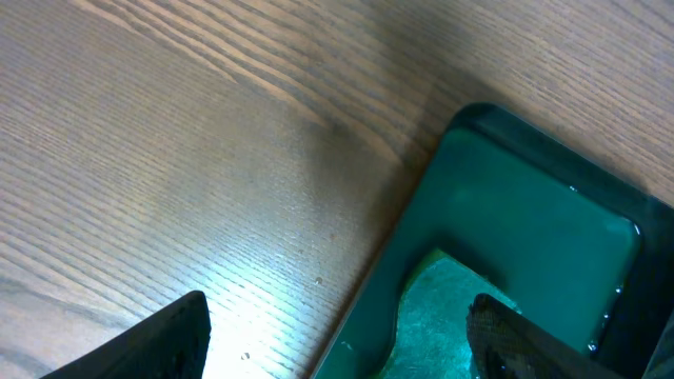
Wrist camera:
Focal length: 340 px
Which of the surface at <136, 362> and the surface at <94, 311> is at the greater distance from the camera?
The surface at <94, 311>
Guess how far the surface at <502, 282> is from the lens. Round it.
25 cm
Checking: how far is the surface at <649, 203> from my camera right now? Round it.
25 cm
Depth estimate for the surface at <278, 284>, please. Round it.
24 cm
